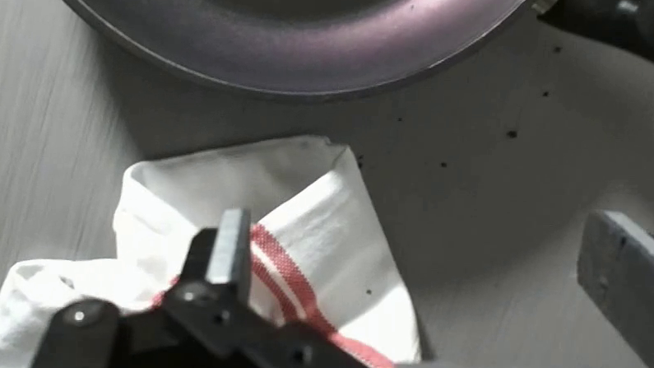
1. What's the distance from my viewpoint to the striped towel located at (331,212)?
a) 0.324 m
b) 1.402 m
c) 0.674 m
a)
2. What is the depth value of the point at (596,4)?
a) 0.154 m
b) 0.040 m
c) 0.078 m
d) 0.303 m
d)
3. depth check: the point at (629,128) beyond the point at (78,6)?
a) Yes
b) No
a)
